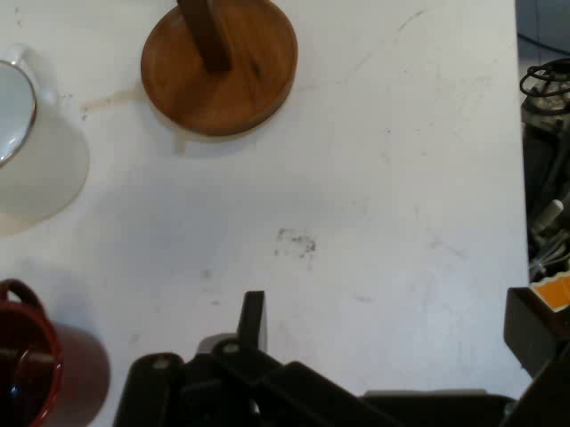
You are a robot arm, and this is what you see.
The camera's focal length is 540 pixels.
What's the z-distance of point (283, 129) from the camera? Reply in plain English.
Point (283, 129) has a depth from the camera of 490 millimeters.
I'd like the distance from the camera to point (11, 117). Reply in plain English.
By my estimate, point (11, 117) is 414 millimeters from the camera.
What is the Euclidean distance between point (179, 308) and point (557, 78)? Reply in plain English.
From point (179, 308) to point (557, 78) it is 779 millimeters.
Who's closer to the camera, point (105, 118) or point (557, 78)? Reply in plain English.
Point (105, 118) and point (557, 78) differ in depth, and the closer of them is point (105, 118).
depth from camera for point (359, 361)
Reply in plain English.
The camera sees point (359, 361) at a depth of 409 millimeters.
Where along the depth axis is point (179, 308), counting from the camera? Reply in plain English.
The camera is separated from point (179, 308) by 446 millimeters.
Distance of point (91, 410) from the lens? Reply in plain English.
From where the picture was taken, point (91, 410) is about 414 millimeters away.
